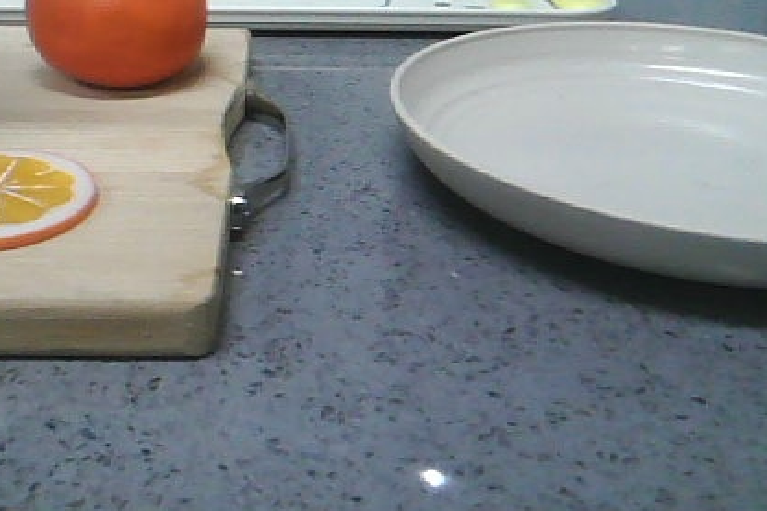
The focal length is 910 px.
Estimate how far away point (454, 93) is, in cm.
36.9
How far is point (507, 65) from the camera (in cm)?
38.9
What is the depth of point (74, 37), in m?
0.33
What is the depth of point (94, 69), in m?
0.34
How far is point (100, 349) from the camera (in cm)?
22.2
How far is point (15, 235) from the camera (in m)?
0.24
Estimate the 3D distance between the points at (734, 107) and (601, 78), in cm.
5.3
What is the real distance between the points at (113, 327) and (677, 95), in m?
0.27
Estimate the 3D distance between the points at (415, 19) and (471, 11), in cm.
2.8
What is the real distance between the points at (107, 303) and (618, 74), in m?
0.27
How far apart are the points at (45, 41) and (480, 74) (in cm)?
17.8
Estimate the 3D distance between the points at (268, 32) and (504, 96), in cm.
14.8
